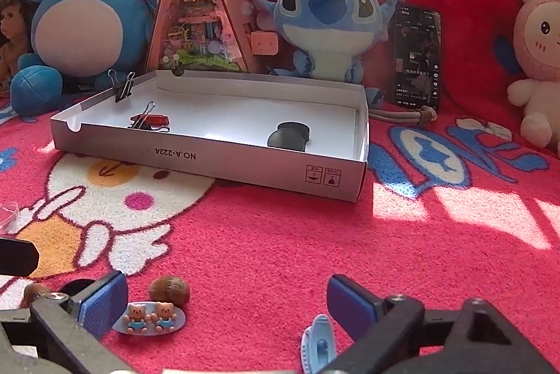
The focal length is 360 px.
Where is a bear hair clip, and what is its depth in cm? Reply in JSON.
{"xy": [152, 316], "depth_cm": 16.6}
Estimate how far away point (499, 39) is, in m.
0.41
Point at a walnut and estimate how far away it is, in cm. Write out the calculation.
Position in the image: (169, 290)
Edges: (150, 284), (189, 296)
Span in the image = sqrt((189 - 150)^2 + (296 - 284)^2) = 41 px
Physical span: about 2.2 cm
Distance = focal length * physical span / span in the image = 360 * 2.2 / 41 = 19.3 cm
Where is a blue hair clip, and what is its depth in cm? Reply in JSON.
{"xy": [318, 344], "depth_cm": 15.3}
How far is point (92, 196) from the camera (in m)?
0.27
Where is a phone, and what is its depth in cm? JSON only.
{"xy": [416, 56], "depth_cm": 45.3}
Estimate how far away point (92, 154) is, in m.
0.33
